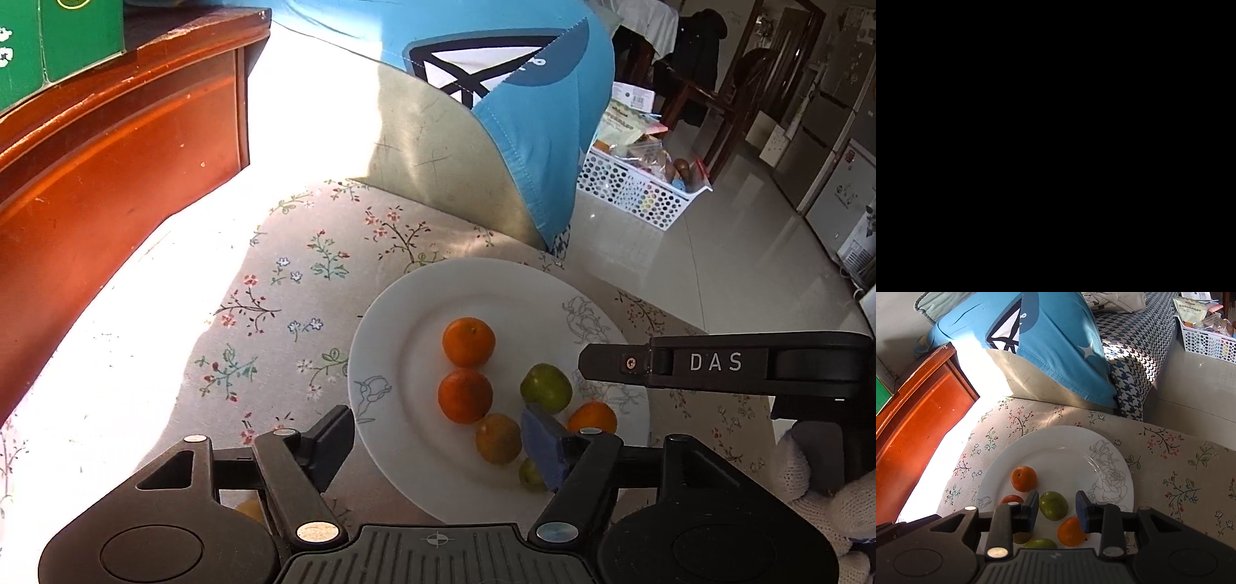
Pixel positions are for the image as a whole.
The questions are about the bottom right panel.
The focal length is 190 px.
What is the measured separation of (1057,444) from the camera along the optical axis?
261mm

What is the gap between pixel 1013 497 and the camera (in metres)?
0.215

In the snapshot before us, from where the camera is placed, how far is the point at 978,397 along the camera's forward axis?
456 millimetres

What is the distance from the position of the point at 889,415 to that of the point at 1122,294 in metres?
0.569

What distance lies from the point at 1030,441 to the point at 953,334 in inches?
10.52

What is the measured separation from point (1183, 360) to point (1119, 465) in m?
0.935

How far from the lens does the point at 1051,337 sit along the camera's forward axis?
0.212m

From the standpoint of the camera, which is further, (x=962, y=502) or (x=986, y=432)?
(x=986, y=432)

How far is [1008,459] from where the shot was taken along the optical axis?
0.275 meters

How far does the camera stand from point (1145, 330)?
41.8 cm

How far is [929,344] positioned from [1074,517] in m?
0.526

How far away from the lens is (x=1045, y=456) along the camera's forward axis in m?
0.262

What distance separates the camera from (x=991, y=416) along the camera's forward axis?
14.70 inches

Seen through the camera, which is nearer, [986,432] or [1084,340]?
[1084,340]

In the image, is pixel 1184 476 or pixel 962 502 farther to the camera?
pixel 962 502

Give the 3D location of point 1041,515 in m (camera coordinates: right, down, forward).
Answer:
(-0.016, 0.089, 0.215)

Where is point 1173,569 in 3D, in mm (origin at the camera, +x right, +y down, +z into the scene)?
(35, 39, 41)
